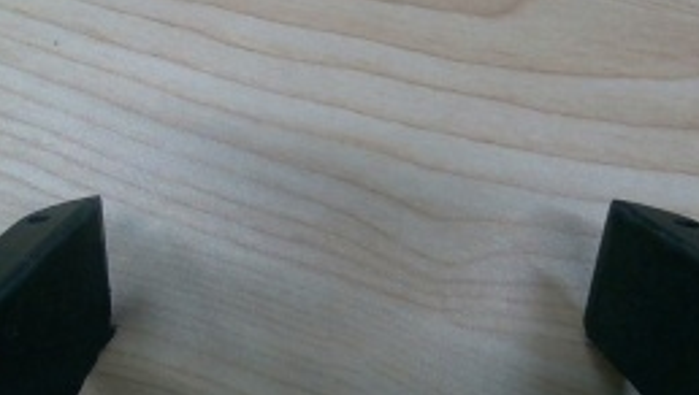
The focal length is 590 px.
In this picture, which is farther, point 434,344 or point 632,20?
point 632,20

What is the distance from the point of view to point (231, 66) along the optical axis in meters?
0.125

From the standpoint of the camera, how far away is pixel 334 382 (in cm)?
9.6

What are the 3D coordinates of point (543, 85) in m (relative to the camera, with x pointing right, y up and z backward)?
(0.040, 0.024, -0.129)

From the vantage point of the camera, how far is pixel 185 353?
9.6 cm

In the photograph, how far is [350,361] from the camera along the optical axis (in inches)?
3.86

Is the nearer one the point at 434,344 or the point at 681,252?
the point at 681,252

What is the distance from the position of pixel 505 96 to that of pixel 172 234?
2.90 inches

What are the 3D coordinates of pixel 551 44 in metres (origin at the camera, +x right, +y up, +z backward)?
(0.044, 0.034, -0.135)

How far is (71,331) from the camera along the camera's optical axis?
0.074m

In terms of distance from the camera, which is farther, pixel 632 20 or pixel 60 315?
pixel 632 20

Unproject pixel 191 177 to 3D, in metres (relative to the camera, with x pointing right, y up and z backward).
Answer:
(-0.031, 0.004, -0.112)

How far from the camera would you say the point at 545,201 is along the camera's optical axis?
0.116 m

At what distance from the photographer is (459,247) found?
0.110 m

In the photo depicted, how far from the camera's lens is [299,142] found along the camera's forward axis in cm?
11.8

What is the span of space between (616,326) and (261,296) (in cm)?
5.5

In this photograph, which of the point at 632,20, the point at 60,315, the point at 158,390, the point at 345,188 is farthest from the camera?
the point at 632,20

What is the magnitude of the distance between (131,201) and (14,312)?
0.050 meters

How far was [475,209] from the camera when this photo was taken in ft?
0.372

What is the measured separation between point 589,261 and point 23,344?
0.093m

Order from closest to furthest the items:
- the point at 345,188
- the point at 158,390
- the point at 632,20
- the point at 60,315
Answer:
the point at 60,315 → the point at 158,390 → the point at 345,188 → the point at 632,20

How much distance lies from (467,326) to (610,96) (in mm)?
61

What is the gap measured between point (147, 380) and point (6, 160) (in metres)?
0.054
